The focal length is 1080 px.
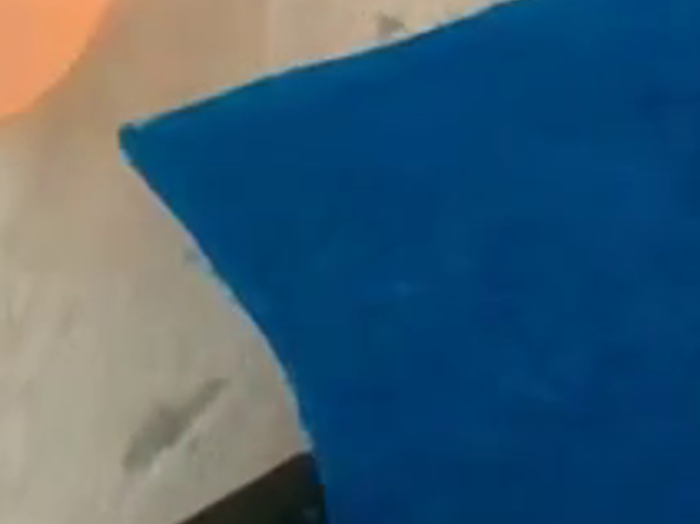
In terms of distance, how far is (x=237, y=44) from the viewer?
0.11 m

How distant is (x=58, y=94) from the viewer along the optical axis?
0.12m

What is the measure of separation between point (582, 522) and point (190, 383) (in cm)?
4.3

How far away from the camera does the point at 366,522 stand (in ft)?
0.33

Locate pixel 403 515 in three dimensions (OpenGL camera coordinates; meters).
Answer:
(0.005, -0.024, -0.100)

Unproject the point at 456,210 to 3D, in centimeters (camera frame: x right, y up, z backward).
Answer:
(1.0, 0.5, -9.9)

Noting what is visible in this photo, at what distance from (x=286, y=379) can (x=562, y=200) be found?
0.116 feet

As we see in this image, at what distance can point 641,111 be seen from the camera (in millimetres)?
96

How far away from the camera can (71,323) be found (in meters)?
0.12

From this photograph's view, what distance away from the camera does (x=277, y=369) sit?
0.11m

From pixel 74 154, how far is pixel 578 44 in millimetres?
52

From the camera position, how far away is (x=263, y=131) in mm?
102

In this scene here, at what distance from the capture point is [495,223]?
0.322ft

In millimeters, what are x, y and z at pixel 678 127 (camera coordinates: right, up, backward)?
(30, 12, -95)

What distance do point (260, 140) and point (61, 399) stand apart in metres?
0.04

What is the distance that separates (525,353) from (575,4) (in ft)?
0.11

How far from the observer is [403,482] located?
100 mm
